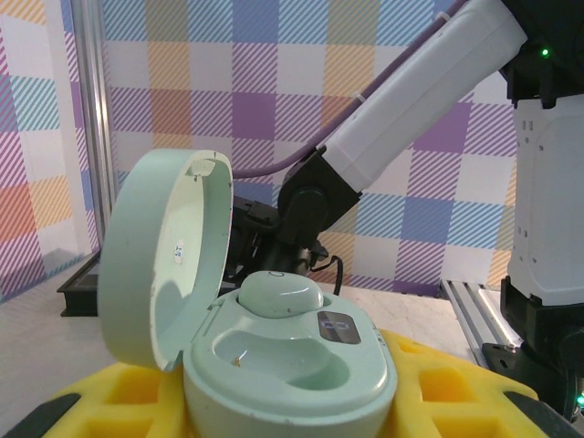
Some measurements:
Input: Out of the pale green charging case located at (265,376) and the little white sticker located at (179,248), which is closer in?
A. the little white sticker
B. the pale green charging case
Output: B
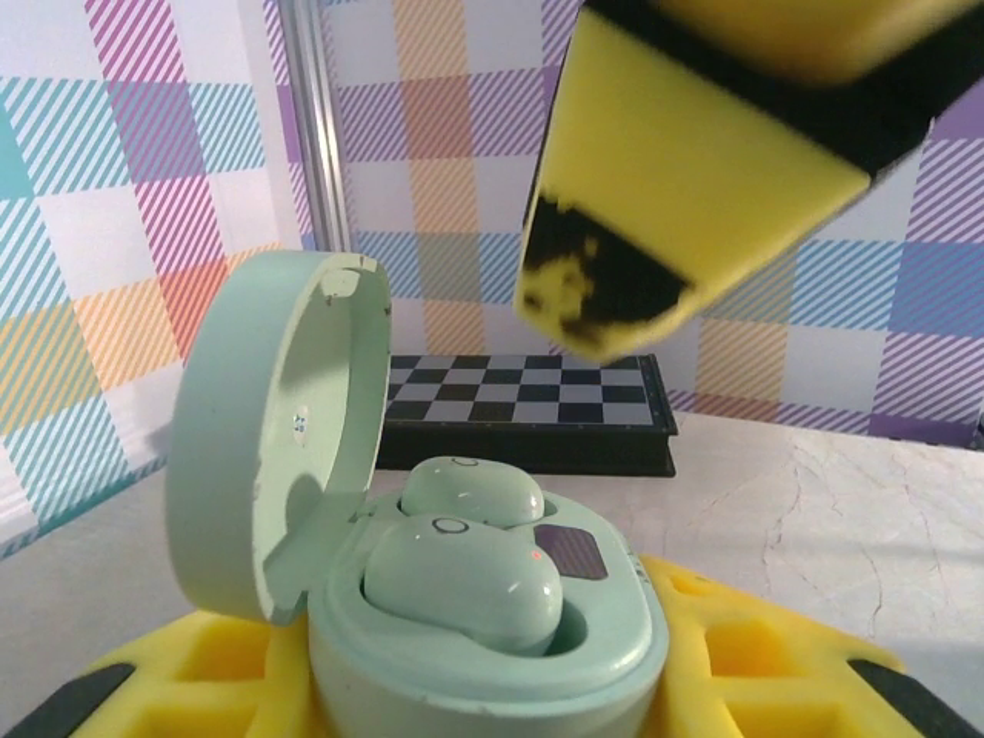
Input: Out of the checkerboard located at (581,418) and the lid located at (248,546), which is closer in?
A. the lid
B. the checkerboard
Output: A
